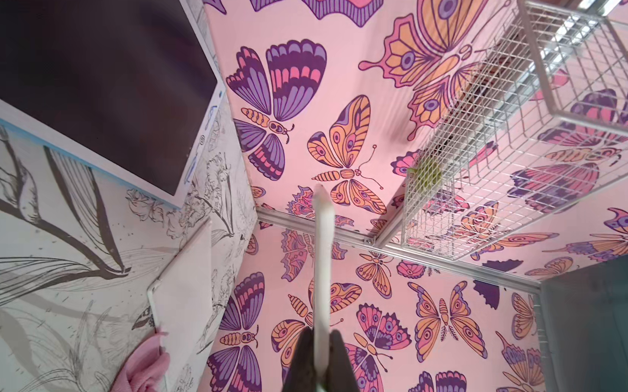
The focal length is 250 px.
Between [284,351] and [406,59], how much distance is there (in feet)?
2.26

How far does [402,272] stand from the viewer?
807 mm

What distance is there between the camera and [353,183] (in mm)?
618

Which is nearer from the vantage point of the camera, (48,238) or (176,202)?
(48,238)

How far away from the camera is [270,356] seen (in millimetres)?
674

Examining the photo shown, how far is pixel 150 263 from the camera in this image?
324 mm

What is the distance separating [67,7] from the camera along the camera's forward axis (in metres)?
0.17

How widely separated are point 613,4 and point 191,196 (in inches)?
19.76

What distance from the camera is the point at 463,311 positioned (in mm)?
761

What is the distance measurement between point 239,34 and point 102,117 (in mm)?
231

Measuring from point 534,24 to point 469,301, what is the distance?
75.9cm

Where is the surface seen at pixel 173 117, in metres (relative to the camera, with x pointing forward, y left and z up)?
(0.302, 0.162, 0.085)

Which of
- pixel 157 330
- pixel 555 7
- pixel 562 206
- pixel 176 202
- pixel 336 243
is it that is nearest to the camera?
pixel 555 7

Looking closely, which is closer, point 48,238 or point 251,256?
point 48,238

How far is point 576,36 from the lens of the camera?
0.24m

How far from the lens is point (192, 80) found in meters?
0.32

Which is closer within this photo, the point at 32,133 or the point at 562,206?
the point at 32,133

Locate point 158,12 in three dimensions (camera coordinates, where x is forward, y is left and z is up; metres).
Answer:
(0.249, 0.148, 0.164)

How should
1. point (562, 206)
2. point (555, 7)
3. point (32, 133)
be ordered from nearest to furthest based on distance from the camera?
point (32, 133) < point (555, 7) < point (562, 206)

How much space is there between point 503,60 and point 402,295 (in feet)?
2.12

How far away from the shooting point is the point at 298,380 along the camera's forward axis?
0.223 ft

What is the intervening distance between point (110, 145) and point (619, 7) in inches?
20.01

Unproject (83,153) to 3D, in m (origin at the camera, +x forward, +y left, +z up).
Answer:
(0.206, 0.181, 0.031)
